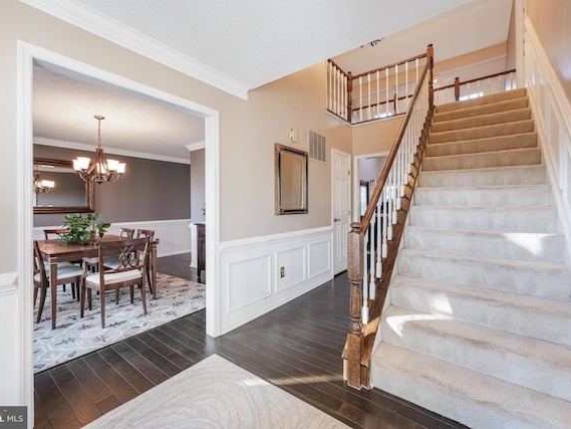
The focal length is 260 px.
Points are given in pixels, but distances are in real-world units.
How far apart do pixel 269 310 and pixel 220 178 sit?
1596mm

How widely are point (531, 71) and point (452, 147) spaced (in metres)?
1.19

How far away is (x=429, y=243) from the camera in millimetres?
2337

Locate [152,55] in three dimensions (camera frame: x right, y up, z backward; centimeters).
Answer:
(-100, 119, -195)

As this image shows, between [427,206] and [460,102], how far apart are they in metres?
2.59

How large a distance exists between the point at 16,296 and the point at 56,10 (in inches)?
63.9

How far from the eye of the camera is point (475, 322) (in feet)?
5.73

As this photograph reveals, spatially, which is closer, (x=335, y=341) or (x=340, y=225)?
(x=335, y=341)

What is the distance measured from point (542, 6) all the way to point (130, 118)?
16.0ft

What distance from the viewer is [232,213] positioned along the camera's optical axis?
2.60m

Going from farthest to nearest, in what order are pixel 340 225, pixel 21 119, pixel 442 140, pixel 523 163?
pixel 340 225
pixel 442 140
pixel 523 163
pixel 21 119

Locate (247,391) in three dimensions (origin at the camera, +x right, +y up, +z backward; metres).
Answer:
(-0.25, -1.15, -1.71)

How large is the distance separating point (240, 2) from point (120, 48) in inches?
36.0

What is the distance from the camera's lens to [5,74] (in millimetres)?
1326

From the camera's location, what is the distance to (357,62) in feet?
22.4

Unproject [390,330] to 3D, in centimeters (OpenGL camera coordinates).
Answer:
(74, -81, -187)

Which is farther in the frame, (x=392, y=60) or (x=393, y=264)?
(x=392, y=60)

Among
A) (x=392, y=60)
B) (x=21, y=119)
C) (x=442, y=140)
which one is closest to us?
(x=21, y=119)

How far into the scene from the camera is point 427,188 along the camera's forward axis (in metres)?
2.79

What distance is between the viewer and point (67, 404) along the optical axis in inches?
62.1

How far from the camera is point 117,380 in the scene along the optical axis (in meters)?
1.80

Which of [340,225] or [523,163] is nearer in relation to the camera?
[523,163]

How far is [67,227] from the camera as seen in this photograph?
3747mm
